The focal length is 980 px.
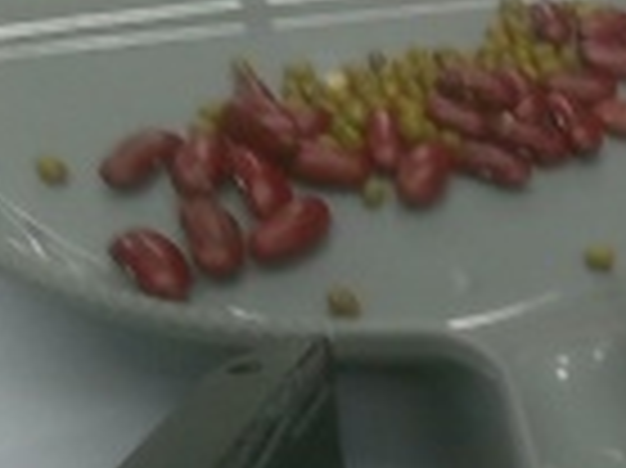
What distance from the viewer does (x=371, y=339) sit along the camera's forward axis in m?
0.130

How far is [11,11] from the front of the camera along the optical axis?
21.2 cm

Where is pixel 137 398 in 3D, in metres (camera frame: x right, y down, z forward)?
(-0.025, 0.025, 0.155)

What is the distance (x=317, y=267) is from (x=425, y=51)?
0.191 ft

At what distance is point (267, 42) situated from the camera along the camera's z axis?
20.7cm

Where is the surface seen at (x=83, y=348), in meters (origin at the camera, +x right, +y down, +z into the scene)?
(-0.034, 0.018, 0.162)

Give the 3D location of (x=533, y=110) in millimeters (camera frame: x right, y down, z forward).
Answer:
(42, -24, 186)

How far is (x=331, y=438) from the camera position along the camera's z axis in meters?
0.092

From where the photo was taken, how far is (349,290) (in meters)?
0.167

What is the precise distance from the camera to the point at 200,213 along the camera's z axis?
17.4 centimetres

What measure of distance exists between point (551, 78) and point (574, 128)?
1.5 centimetres

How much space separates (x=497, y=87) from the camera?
0.187 metres

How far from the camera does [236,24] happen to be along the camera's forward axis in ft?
0.691

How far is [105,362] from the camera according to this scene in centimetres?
16.0

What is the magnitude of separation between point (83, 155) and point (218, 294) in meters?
0.038
